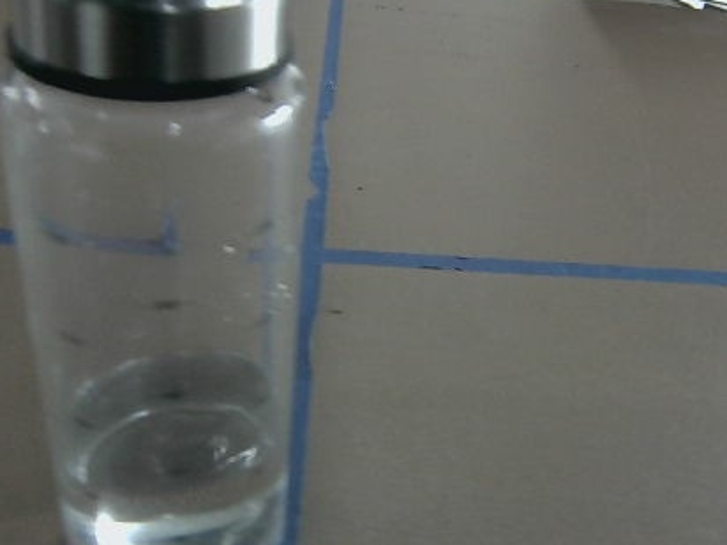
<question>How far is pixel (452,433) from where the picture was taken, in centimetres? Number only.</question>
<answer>28.6</answer>
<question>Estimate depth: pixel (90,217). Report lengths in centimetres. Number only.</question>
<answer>16.0</answer>
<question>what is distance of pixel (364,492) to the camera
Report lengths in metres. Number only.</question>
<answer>0.264</answer>
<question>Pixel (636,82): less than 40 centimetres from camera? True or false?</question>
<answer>False</answer>
